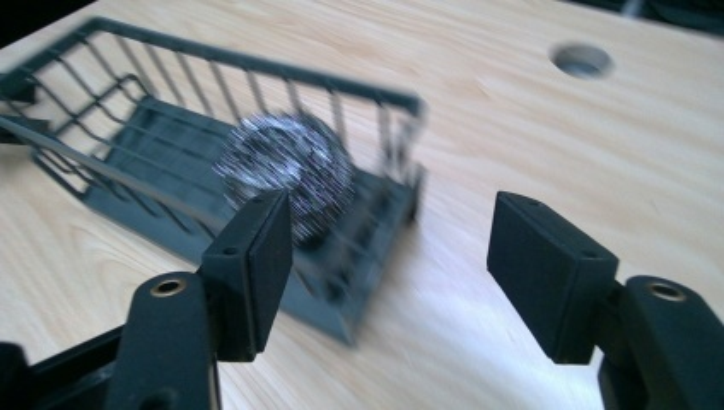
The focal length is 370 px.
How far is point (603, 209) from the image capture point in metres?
0.24

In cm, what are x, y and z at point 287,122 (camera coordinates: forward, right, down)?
(20.4, -4.0, -4.5)

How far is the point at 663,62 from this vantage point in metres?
0.32

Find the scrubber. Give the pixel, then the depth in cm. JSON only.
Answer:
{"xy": [286, 168], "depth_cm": 19.8}

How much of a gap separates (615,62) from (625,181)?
137 mm

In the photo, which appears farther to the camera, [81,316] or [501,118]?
[501,118]

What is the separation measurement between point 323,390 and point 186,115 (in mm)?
212

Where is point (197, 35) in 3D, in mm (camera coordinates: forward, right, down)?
(404, -180, -186)

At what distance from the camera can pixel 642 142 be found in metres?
0.27

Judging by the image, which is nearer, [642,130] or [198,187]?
[198,187]

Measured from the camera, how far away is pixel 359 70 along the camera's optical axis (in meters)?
0.35

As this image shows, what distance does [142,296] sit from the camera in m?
0.06

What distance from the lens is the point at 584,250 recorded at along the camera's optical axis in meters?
0.07

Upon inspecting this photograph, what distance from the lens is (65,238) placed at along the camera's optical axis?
26.5 centimetres

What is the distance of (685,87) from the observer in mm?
301

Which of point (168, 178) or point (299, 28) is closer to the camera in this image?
point (168, 178)

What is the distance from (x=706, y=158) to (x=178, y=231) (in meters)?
0.36

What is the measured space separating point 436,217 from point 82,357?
21.2 cm
